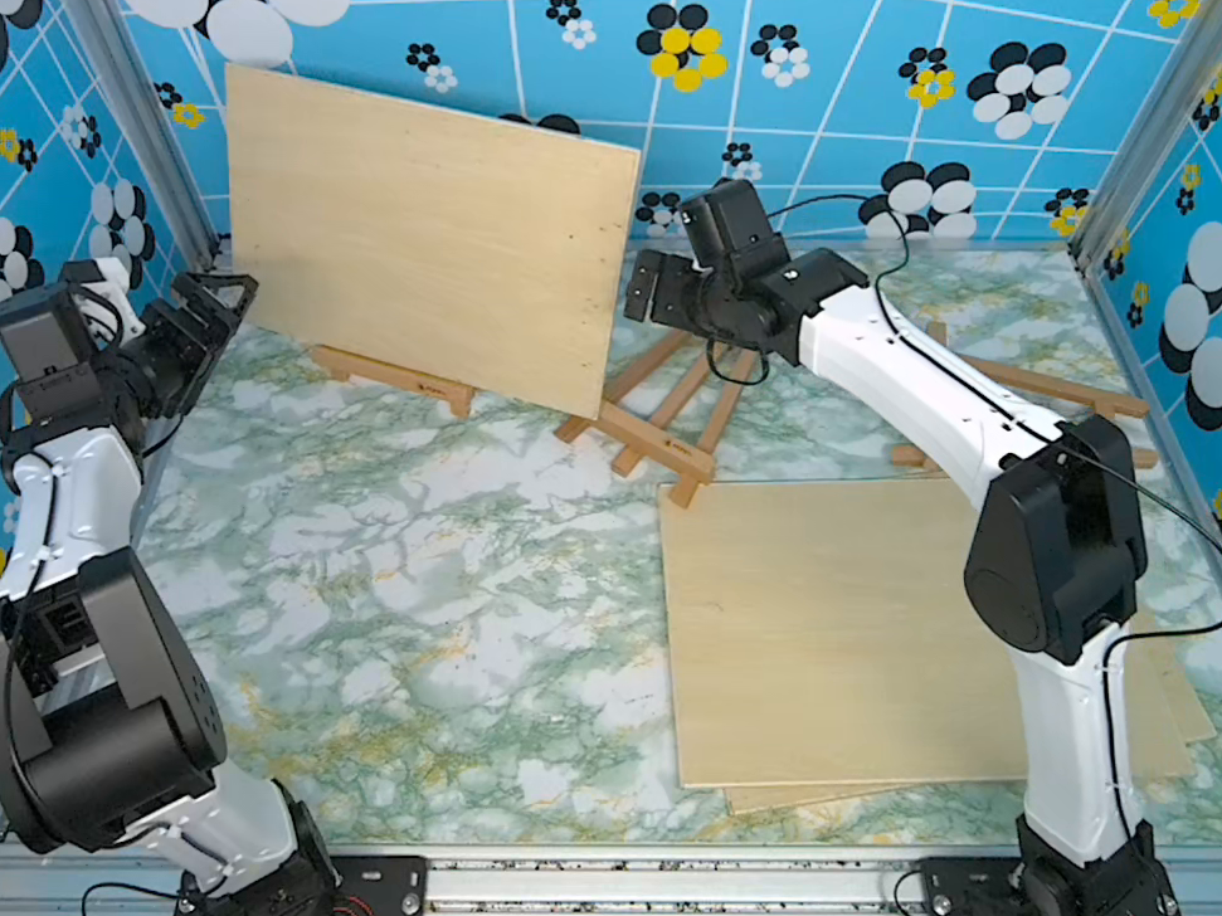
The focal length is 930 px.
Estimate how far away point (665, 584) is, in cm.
91.8
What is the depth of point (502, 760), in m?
0.828
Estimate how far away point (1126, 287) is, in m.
1.193
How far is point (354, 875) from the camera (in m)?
0.765
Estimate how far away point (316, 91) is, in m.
0.951
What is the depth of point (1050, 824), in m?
0.647
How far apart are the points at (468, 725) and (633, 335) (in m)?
0.489
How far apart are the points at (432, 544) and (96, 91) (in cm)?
61.9
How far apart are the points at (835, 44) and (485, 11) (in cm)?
39.5
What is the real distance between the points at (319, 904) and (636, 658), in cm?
33.2
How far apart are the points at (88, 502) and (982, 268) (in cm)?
105.3
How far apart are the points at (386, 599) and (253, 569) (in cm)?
14.3
